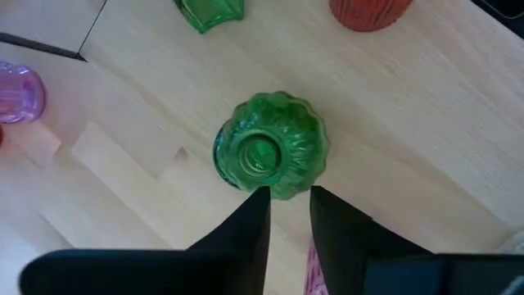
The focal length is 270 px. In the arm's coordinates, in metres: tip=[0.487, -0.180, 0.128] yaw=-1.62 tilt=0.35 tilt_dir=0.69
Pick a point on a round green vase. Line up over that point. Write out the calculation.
Round green vase: pixel (272, 157)
Spot straight below the gripper: (297, 182)
Error right in the image ≈ -0.012 m
Error up in the image ≈ 0.013 m
Image right, in the arm's axes = (cos(yaw), sin(yaw)) = (cos(-1.62), sin(-1.62)) = (-0.049, -0.999)
Image up, in the arm's axes = (-sin(yaw), cos(yaw)) = (0.999, -0.049)
Move = error right × image right + error up × image up = -0.012 × (-0.049, -0.999) + 0.013 × (0.999, -0.049) = (0.014, 0.011) m
New position = tip + move = (0.487, -0.180) + (0.014, 0.011) = (0.501, -0.169) m
Distance to move = √(0.014² + 0.011²) = 0.018 m
Already lined up (within 0.02 m)? 0.018 < 0.02, so yes
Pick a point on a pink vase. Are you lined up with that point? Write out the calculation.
Pink vase: pixel (16, 93)
Spot straight below the gripper: (297, 182)
Error right in the image ≈ -0.295 m
Error up in the image ≈ 0.063 m
Image right, in the arm's axes = (cos(yaw), sin(yaw)) = (cos(-1.62), sin(-1.62)) = (-0.049, -0.999)
Image up, in the arm's axes = (-sin(yaw), cos(yaw)) = (0.999, -0.049)
Move = error right × image right + error up × image up = -0.295 × (-0.049, -0.999) + 0.063 × (0.999, -0.049) = (0.077, 0.292) m
New position = tip + move = (0.487, -0.180) + (0.077, 0.292) = (0.564, 0.112) m
Distance to move = √(0.077² + 0.292²) = 0.302 m
Lined up (within 0.02 m)? 0.302 ≥ 0.02, so no
